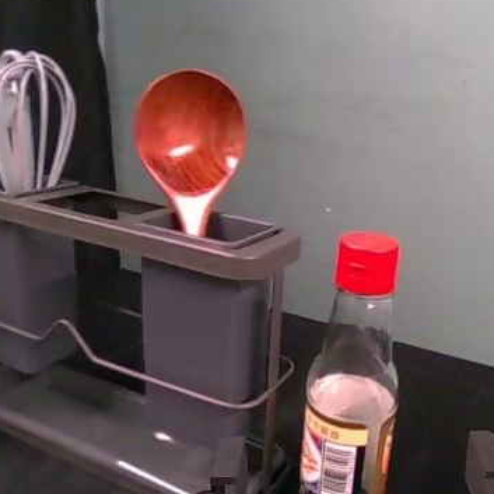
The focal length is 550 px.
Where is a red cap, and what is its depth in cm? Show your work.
Pixel: (368, 255)
Opposite edges: (338, 260), (396, 267)
Size in the image = sqrt((396 - 338)**2 + (267 - 260)**2) = 58 px
True size ~ 2.7 cm
Depth = focal length * true size / size in the image = 550 * 2.7 / 58 = 25.6 cm
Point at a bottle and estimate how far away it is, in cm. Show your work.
Pixel: (353, 379)
Opposite edges: (306, 386), (397, 394)
Size in the image = sqrt((397 - 306)**2 + (394 - 386)**2) = 91 px
True size ~ 4.5 cm
Depth = focal length * true size / size in the image = 550 * 4.5 / 91 = 27.2 cm
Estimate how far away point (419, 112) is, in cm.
77.7
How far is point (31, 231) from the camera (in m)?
0.337
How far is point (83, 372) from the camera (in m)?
0.434
